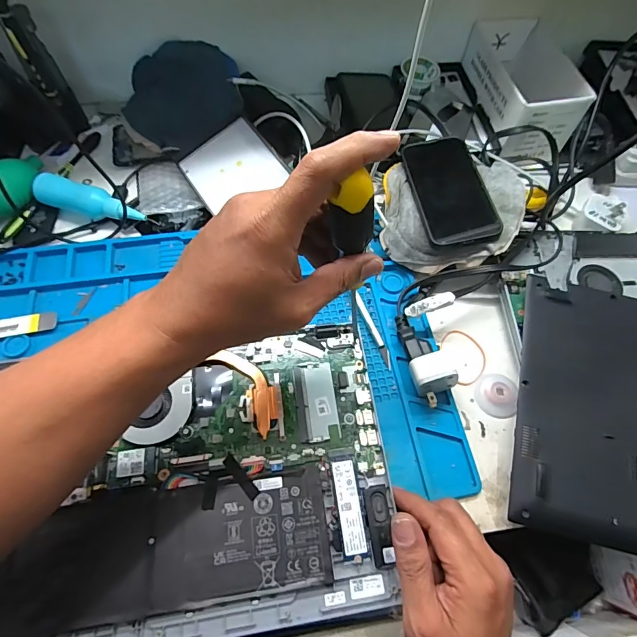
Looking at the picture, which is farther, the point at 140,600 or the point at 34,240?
the point at 34,240

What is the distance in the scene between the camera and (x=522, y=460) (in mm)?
348

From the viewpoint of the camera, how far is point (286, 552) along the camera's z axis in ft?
1.055

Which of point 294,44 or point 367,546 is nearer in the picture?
point 367,546

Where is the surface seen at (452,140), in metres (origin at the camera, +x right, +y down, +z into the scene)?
(0.156, -0.207, 0.471)

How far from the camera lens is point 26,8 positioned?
45.9 cm

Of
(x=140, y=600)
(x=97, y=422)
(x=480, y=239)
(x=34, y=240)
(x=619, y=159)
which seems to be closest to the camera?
(x=97, y=422)

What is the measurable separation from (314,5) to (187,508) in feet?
1.983

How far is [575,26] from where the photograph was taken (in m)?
0.566

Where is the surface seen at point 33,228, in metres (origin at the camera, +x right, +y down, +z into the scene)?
(-0.317, -0.100, 0.467)

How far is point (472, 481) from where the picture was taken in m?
0.363

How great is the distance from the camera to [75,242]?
465 millimetres

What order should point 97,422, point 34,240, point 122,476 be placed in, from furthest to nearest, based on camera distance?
point 34,240, point 122,476, point 97,422

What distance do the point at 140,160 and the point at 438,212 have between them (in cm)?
36.9

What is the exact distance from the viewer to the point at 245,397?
1.242ft

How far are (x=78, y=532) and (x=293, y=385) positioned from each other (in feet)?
0.661

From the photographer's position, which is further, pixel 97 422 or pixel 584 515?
pixel 584 515

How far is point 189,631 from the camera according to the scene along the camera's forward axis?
305 millimetres

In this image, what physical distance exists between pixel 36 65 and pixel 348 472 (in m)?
0.539

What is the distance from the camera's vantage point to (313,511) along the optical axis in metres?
0.335

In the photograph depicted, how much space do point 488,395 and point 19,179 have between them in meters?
0.541

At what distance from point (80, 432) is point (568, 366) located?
1.286ft

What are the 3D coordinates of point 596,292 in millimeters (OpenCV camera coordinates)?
(283, -27, 410)
